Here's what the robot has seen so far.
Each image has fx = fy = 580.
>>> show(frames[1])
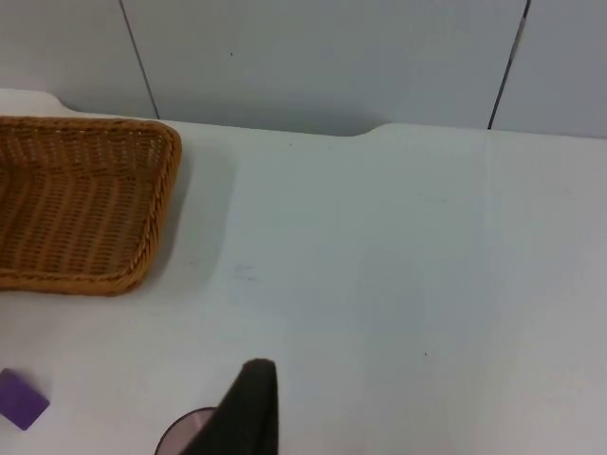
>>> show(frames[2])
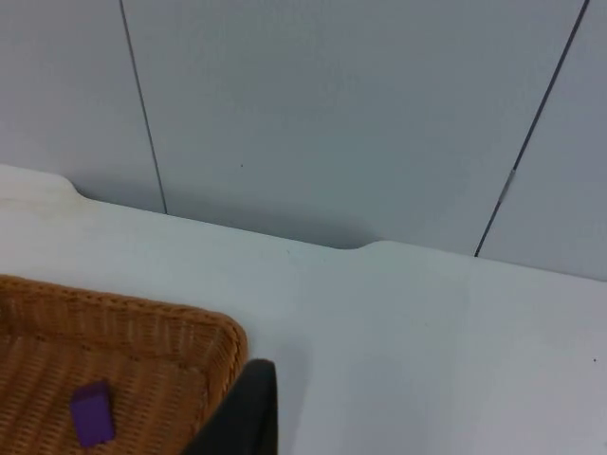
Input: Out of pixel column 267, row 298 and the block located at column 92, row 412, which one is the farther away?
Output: Pixel column 267, row 298 is deeper.
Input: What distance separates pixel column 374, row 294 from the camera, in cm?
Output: That's 67.1 cm.
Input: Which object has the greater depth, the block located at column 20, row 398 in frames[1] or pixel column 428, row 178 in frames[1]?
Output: That's pixel column 428, row 178 in frames[1].
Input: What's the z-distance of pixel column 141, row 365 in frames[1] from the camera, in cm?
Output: 51.4 cm, roughly.
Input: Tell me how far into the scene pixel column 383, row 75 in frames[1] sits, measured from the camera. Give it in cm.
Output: 63.5 cm or so.
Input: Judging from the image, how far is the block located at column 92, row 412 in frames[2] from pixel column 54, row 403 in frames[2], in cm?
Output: Around 5.9 cm, point to point.
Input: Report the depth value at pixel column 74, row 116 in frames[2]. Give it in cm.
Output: The camera is 68.5 cm from pixel column 74, row 116 in frames[2].
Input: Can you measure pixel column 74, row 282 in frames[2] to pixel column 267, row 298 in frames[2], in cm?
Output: Estimated: 22.0 cm.
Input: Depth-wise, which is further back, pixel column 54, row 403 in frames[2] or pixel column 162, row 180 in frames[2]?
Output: My answer is pixel column 162, row 180 in frames[2].
